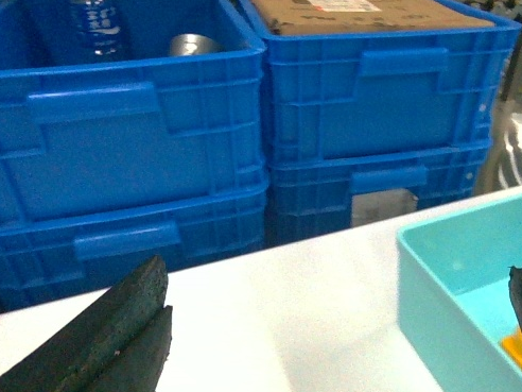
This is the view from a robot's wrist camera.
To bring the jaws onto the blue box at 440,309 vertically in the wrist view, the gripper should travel 17 cm down.
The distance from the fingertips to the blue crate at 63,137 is 38 cm.
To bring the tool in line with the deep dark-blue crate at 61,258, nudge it left.
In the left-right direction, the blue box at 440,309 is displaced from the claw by 8 cm right.
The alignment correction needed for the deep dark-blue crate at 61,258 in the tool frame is 27 cm left and 25 cm down.
